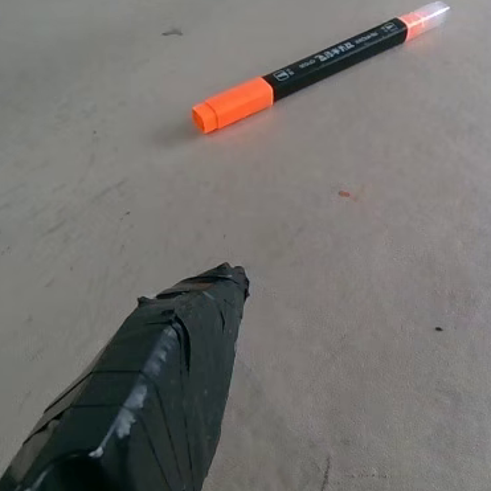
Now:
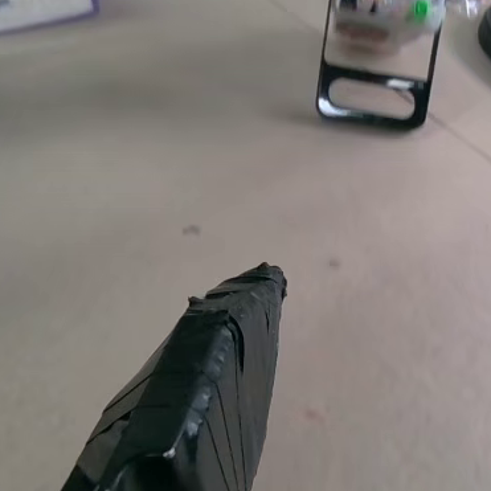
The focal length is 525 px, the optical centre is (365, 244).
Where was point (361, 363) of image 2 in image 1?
[390, 144]
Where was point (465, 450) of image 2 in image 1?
out of view
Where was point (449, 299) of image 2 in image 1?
[474, 81]
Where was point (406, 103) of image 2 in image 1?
out of view
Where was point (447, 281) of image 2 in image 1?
[470, 65]
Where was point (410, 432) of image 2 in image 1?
[456, 202]
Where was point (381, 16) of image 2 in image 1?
out of view
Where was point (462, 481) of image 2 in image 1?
out of view
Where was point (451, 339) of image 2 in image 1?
[484, 117]
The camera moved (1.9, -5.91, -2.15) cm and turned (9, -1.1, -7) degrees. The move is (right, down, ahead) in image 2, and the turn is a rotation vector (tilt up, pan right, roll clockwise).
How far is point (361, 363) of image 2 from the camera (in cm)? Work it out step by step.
Match in image 1: (390, 144)
Lens distortion: small
With the camera's turn undone = (390, 144) rotated by (-9, 1.1, 7) degrees = (406, 232)
Disparity in y = 232 - 363 = -131 px
Pixels from centre = 232 - 244 = -12 px
Depth = (focal length × move down - pixels from centre × move ahead) / disparity = (525 × (-5.91) - (-12) × (-2.15)) / (-131) = (-3102.75 - 25.8) / (-131) = -3128.55 / (-131) = 23.9 cm
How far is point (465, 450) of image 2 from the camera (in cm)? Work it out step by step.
Match in image 1: out of view, so can't triangulate
Depth by eye ≈ 21.7 cm
